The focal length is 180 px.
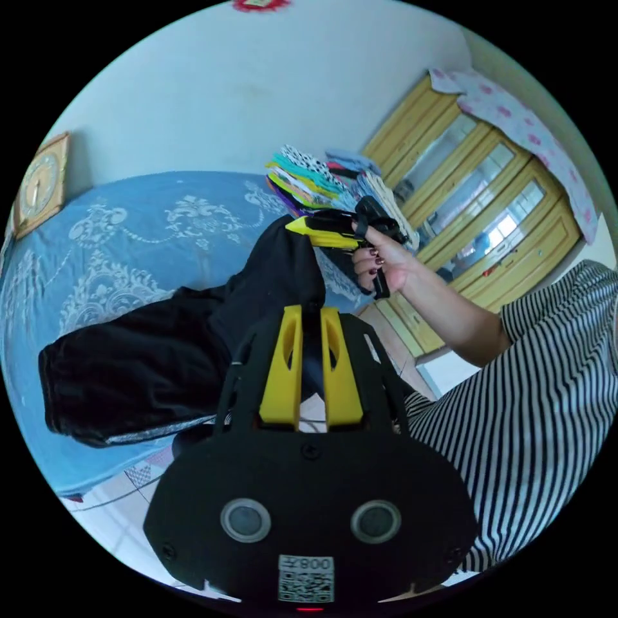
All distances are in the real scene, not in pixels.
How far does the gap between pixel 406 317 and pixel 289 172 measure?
2.121 metres

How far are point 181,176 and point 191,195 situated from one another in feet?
0.954

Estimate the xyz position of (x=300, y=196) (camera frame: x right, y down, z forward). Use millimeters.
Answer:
(-69, -776, 1039)

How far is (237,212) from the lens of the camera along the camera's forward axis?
33.90 inches

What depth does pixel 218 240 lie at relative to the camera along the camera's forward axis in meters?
0.699

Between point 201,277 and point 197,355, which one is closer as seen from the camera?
point 197,355

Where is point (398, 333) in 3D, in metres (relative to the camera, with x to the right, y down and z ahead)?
(1.252, 0.270, 2.421)

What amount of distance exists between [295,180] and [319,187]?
201 millimetres

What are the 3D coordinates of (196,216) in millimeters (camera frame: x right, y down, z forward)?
(-556, -475, 697)

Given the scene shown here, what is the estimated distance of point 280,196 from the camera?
3.702 feet

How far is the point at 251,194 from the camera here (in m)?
1.031

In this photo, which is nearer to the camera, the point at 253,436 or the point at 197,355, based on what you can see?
the point at 253,436

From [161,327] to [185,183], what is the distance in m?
0.987

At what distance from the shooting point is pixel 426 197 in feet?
4.674

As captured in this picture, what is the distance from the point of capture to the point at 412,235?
78.6 cm

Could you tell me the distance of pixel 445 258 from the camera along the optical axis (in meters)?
1.700

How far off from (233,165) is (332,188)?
2.668 ft

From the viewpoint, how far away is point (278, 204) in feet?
3.644

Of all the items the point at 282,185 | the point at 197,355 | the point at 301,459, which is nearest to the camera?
the point at 301,459

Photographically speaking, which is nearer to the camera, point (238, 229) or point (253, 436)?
point (253, 436)

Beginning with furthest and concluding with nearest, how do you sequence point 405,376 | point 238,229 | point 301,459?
point 405,376
point 238,229
point 301,459

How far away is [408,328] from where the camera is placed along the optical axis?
229.2 cm

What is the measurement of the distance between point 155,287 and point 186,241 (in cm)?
25.7
